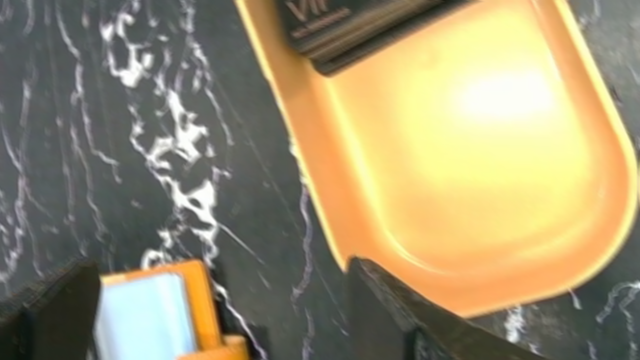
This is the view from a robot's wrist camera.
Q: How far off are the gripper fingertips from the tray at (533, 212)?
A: Roughly 13.2 cm.
